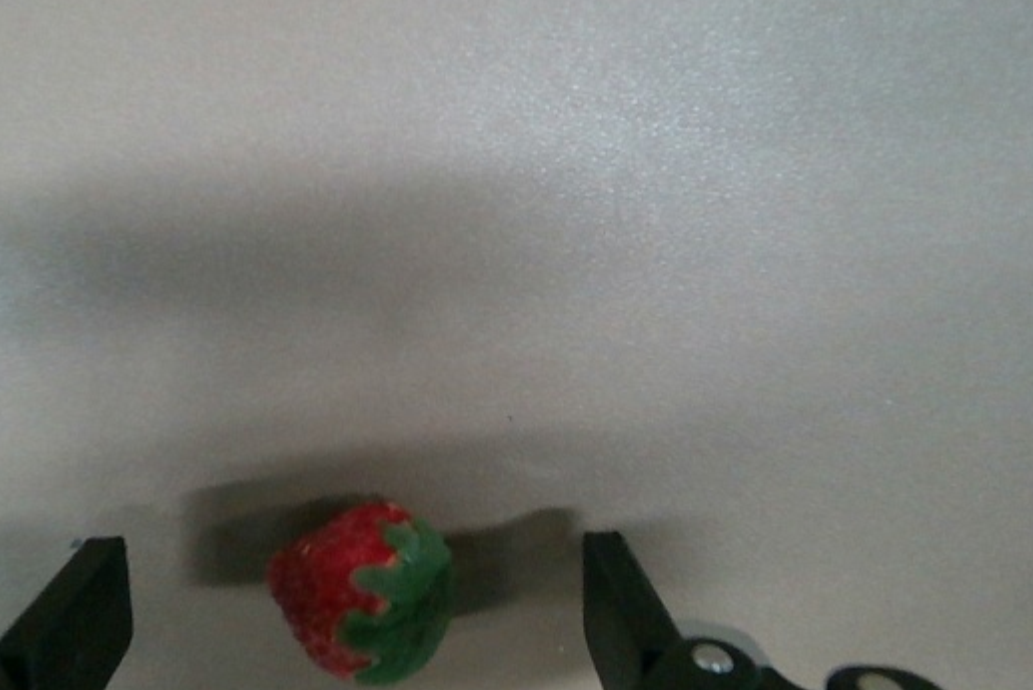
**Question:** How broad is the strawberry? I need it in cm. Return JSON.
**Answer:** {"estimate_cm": 3.2}

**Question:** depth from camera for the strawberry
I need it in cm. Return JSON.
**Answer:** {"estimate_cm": 13.8}

